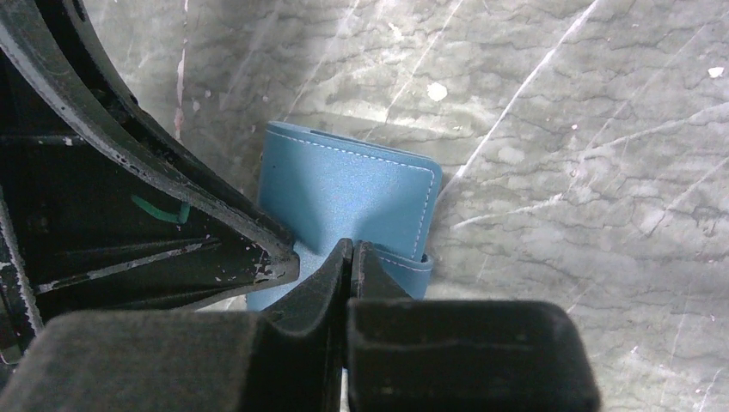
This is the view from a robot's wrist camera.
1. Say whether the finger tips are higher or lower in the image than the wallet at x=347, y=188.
lower
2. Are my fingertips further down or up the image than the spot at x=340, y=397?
up
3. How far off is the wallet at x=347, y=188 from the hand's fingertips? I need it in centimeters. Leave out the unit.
2.6
